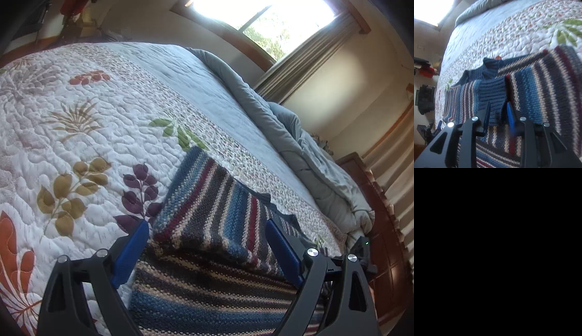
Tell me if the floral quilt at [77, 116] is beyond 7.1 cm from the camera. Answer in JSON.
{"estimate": true}
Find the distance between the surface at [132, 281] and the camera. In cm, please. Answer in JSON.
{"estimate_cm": 10.3}
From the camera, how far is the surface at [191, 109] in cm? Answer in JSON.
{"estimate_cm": 43.1}
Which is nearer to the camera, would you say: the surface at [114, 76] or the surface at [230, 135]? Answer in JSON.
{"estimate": "surface at [114, 76]"}
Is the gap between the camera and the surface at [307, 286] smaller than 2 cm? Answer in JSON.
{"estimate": false}
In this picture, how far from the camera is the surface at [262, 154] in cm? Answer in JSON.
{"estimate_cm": 61.7}
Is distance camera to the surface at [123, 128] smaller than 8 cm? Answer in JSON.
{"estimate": false}
